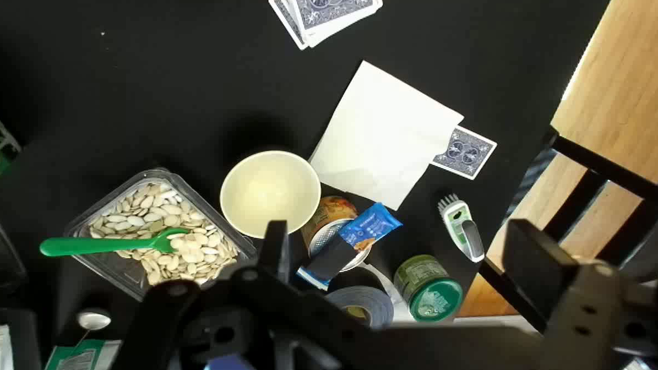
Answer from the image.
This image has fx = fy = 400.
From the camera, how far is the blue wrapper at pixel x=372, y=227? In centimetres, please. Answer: It's roughly 51.5 cm from the lens.
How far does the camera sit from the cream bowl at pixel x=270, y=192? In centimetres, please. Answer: Depth: 48.5 cm.
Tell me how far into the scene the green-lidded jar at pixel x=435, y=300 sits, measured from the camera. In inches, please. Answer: The depth is 24.8 in.
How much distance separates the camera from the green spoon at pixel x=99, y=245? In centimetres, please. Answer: I'd estimate 41.8 cm.
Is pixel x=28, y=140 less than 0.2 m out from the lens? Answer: No
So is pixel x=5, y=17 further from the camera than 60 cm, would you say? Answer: No
